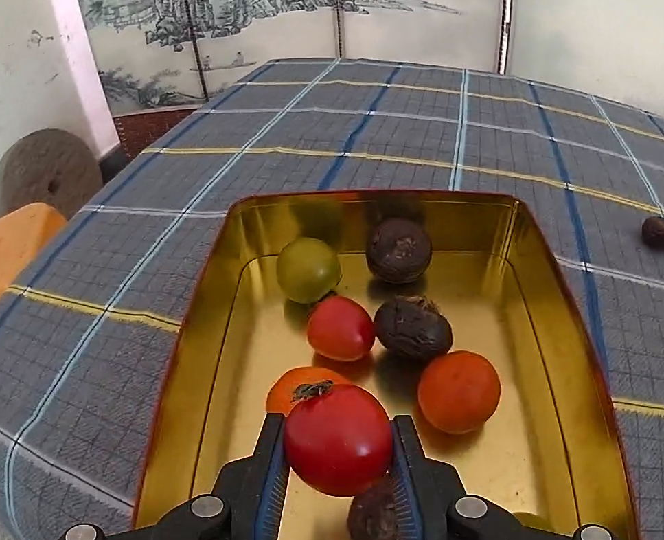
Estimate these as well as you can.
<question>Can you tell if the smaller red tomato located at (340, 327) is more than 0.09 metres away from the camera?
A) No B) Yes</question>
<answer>B</answer>
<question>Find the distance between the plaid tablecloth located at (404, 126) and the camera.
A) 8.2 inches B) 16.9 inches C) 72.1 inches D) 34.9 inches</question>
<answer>B</answer>
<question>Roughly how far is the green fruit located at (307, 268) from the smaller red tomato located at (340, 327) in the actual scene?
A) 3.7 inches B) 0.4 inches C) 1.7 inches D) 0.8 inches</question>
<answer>C</answer>
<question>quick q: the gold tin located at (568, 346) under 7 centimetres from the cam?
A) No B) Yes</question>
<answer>A</answer>
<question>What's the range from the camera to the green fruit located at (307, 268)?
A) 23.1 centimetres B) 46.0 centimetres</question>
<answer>A</answer>
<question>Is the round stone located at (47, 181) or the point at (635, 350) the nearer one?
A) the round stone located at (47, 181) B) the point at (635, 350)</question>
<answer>B</answer>
